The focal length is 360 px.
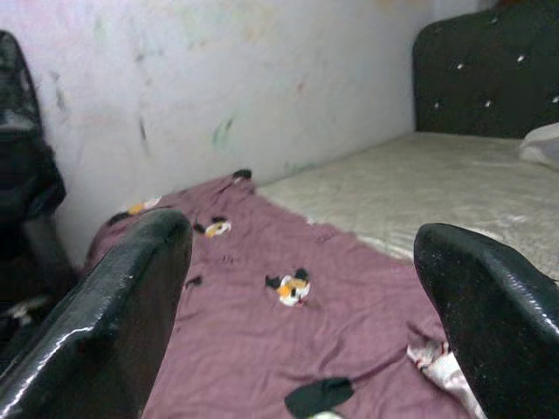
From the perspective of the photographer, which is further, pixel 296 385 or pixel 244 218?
pixel 244 218

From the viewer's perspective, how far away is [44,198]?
898 mm

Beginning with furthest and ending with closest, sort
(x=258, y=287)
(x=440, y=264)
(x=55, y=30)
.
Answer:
(x=55, y=30)
(x=258, y=287)
(x=440, y=264)

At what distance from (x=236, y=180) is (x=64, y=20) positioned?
76.7 cm

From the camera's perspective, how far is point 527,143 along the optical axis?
1287 millimetres

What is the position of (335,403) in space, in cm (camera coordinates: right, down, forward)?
(7.8, 28.3, 51.1)

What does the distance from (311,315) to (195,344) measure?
233mm

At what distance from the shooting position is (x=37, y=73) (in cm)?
110.7

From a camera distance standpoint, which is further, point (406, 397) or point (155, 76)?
point (155, 76)

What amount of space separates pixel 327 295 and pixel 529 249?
1.540 ft

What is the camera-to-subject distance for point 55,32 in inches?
43.60

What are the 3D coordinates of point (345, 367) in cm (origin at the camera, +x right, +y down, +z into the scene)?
(10.2, 25.5, 56.8)

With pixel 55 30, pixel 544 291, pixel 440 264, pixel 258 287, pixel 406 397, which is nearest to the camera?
pixel 544 291

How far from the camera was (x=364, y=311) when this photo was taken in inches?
26.54

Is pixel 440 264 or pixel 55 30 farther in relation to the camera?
pixel 55 30

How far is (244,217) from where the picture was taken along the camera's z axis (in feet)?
3.914

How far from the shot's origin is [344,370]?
561 millimetres

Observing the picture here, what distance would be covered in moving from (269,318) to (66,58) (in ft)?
3.480

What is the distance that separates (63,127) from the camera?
1.172 metres

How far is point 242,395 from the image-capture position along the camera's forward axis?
1.832 ft

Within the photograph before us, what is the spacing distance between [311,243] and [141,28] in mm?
960

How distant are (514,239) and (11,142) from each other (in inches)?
47.96

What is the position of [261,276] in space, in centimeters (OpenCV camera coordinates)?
(-5.0, 16.4, 86.1)
